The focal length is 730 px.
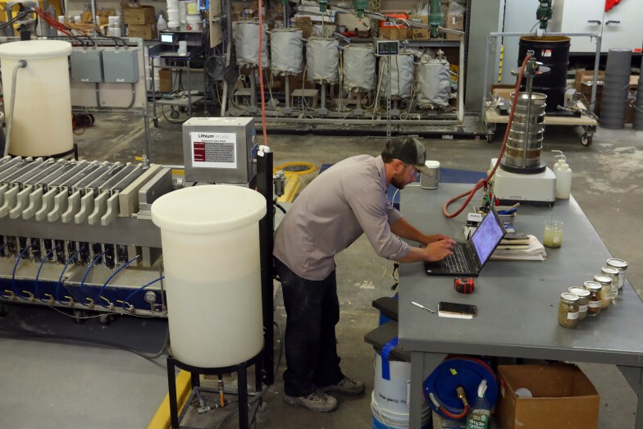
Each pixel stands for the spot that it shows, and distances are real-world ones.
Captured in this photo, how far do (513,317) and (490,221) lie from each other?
527 mm

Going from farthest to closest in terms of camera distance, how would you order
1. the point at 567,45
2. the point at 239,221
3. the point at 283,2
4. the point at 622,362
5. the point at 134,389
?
1. the point at 283,2
2. the point at 567,45
3. the point at 134,389
4. the point at 239,221
5. the point at 622,362

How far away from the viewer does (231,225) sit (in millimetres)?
2701

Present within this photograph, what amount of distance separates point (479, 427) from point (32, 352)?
7.38 feet

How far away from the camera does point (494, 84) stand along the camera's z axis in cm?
857

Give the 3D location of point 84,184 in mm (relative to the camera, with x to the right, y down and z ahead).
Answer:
(-1217, -151, 3672)

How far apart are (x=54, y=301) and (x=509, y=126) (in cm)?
242

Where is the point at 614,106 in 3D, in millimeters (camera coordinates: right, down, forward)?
(3222, -1194, 8092)

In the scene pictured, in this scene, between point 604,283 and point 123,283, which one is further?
point 123,283

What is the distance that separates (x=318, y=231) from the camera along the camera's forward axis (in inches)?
117

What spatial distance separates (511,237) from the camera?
9.94 ft

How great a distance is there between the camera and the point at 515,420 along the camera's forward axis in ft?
8.58

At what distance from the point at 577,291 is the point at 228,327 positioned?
1.28 m

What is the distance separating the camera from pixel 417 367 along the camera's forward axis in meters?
2.44

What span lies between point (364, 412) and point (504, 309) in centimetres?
97

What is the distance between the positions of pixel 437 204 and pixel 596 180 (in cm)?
336

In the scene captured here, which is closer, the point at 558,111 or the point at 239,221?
the point at 239,221

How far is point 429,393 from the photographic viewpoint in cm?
283

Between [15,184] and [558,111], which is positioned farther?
[558,111]

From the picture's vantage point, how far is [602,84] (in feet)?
27.3

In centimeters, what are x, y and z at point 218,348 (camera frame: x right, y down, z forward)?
(-40, 52, 284)

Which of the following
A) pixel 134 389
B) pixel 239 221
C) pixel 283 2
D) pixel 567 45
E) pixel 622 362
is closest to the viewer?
pixel 622 362

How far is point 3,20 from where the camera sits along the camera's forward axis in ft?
27.2
